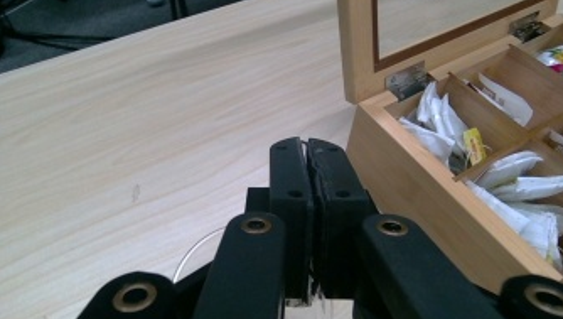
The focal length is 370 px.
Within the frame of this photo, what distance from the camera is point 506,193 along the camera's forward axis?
0.766 ft

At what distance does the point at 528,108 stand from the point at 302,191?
262 millimetres

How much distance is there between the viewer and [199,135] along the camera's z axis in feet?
1.102

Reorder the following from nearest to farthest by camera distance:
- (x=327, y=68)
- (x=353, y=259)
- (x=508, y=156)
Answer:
(x=353, y=259)
(x=508, y=156)
(x=327, y=68)

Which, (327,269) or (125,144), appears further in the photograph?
(125,144)

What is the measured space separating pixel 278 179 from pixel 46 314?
24.0cm

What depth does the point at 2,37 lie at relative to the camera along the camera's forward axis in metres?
1.407

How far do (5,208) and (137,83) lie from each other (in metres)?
0.166

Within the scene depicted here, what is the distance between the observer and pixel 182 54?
40.8 centimetres

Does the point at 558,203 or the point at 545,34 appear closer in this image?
the point at 558,203

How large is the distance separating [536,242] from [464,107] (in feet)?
0.352

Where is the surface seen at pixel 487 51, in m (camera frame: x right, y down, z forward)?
(0.165, -0.087, 0.294)

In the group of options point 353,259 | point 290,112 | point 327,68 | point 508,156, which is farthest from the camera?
point 327,68

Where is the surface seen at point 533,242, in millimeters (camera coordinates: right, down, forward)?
(146, 48, 215)

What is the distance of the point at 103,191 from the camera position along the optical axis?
30.0 cm

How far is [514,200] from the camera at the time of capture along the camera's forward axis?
23.4cm

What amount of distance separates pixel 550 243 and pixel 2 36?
181.9 cm

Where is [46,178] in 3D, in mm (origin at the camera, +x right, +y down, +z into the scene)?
(-201, 16, 307)

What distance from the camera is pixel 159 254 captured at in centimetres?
26.8

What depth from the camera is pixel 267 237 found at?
0.231 ft

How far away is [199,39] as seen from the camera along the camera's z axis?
426 mm

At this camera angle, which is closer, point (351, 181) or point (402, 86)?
point (351, 181)

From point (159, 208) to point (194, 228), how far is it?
3.6cm
